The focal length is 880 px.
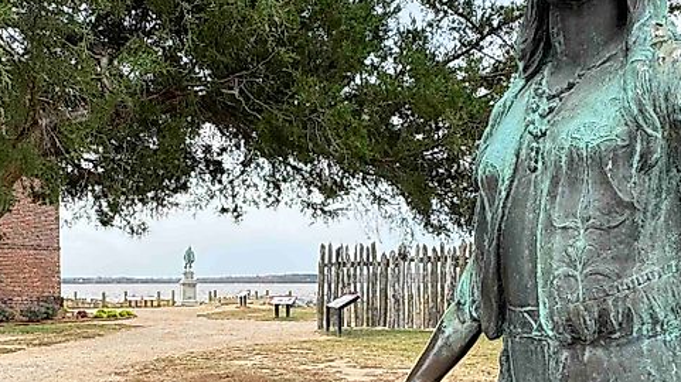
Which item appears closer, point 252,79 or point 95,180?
point 252,79

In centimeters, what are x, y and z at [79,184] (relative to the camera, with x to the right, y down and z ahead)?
(-294, -7, 990)

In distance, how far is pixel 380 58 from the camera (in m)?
7.55

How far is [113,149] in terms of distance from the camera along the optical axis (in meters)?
8.98

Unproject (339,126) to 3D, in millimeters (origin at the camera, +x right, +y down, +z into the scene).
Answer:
(-12, -531, 7210)

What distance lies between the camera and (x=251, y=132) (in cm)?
885

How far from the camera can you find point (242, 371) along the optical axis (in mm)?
13300

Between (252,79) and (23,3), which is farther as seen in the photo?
(252,79)

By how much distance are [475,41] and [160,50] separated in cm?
284

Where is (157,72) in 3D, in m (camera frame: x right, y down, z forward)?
(-1.53, -0.99, 7.32)

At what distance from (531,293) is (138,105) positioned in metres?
6.83

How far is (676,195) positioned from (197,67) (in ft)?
21.9

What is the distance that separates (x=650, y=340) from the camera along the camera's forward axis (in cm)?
138

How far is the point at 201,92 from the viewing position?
8162mm

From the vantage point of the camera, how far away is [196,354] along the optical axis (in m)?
16.2

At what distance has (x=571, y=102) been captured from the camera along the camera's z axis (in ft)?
4.88

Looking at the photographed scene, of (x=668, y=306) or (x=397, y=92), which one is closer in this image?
(x=668, y=306)

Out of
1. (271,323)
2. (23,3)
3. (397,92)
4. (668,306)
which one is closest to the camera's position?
(668,306)

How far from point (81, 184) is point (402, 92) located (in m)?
4.39

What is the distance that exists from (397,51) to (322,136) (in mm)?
989

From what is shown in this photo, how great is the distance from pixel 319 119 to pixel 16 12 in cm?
267

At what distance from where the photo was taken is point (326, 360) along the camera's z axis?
14.2 meters

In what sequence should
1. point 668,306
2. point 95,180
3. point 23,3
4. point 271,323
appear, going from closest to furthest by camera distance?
1. point 668,306
2. point 23,3
3. point 95,180
4. point 271,323
